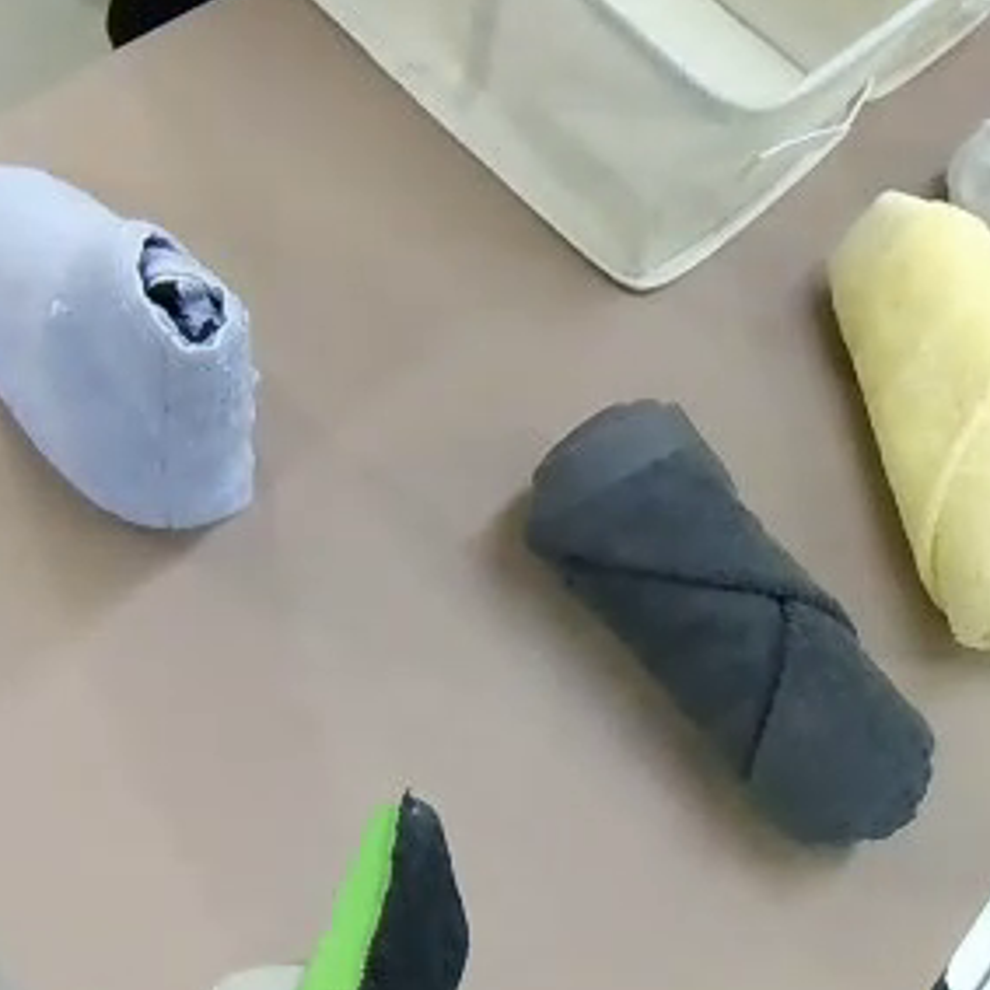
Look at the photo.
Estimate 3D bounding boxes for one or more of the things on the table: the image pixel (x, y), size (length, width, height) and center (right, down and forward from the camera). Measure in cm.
1. dark gray rolled towel: [634, 512]; [20.3, 7.0, 7.9]; [9.1, 6.3, 51.8] cm

